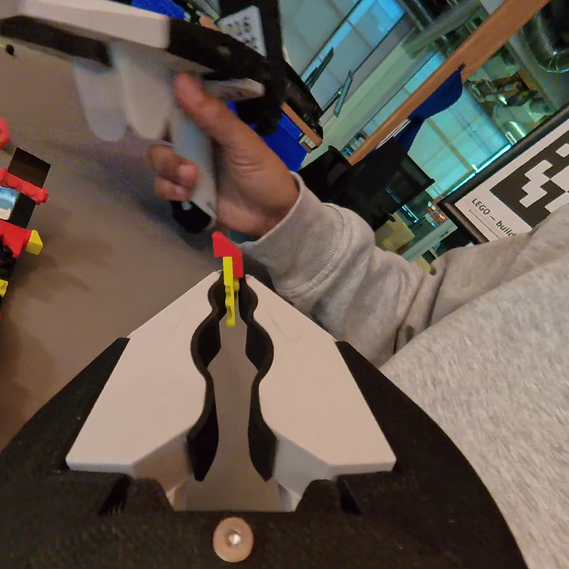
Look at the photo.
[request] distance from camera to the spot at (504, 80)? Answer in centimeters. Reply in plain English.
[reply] The spot at (504, 80) has a depth from the camera of 511.0 cm.
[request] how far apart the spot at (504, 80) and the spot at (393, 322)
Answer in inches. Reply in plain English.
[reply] The actual distance between the spot at (504, 80) and the spot at (393, 322) is close to 238.1 in.
